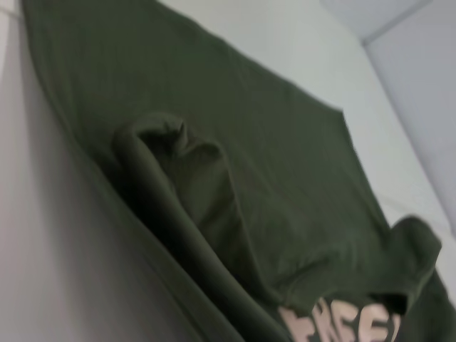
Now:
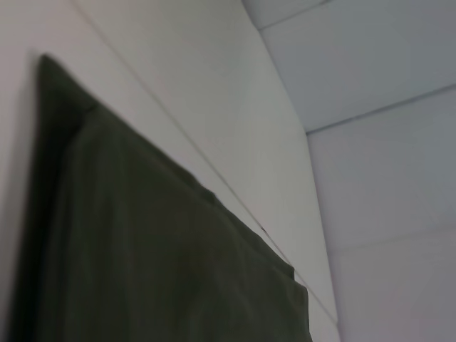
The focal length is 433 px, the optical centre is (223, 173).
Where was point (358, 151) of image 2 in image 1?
[428, 43]
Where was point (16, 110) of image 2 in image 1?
[16, 196]
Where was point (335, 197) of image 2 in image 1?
[414, 103]
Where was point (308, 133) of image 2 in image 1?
[365, 43]
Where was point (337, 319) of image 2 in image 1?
[451, 234]
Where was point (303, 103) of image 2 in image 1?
[349, 13]
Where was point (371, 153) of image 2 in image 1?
[443, 41]
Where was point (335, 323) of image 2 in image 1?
[450, 240]
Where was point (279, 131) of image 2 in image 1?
[330, 58]
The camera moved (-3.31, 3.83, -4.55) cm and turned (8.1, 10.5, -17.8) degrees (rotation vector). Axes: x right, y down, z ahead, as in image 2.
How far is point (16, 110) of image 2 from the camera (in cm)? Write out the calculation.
In image 1: (16, 196)
Lens distortion: small
Without the rotation = (16, 196) rotated by (-8.1, -10.5, 17.8) degrees = (-100, 177)
Parallax in x = -100 − 16 = -116 px
Pixels from centre = -100 − 223 = -323 px
Depth = (focal length × move right − pixels from centre × move ahead) / parallax = (433 × (-3.31) − (-323) × (-4.55)) / (-116) = (-1433.23 − 1469.65) / (-116) = -2902.88 / (-116) = 25.0 cm
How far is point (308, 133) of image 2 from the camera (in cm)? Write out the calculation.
In image 1: (365, 43)
Lens distortion: small
Without the rotation = (365, 43) rotated by (-8.1, -10.5, 17.8) degrees = (301, 145)
Parallax in y = 145 − 133 = 12 px
Pixels from centre = 145 − 173 = -28 px
Depth = (focal length × move down − pixels from centre × move ahead) / parallax = (433 × 3.83 − (-28) × (-4.55)) / 12 = (1658.39 − 127.4) / 12 = 1530.99 / 12 = 127.6 cm
